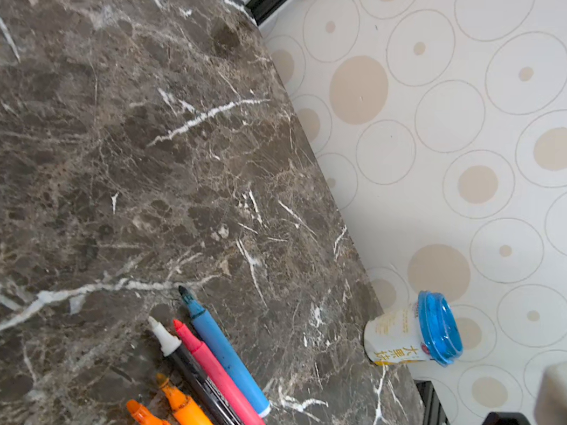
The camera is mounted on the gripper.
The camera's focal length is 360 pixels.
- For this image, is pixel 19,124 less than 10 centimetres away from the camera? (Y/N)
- N
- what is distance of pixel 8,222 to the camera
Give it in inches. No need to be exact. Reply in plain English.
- Relative to the camera, pixel 8,222 sits at a depth of 8 inches.
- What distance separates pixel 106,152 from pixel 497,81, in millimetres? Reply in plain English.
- A straight line from pixel 106,152 to pixel 497,81 would be 549 millimetres long.
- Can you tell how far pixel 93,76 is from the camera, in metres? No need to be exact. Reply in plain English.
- Relative to the camera, pixel 93,76 sits at a depth of 0.30 metres.
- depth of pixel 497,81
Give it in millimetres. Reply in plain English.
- From where the picture was taken, pixel 497,81 is about 554 millimetres away.
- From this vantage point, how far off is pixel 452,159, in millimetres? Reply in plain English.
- The camera sees pixel 452,159 at a depth of 597 millimetres.
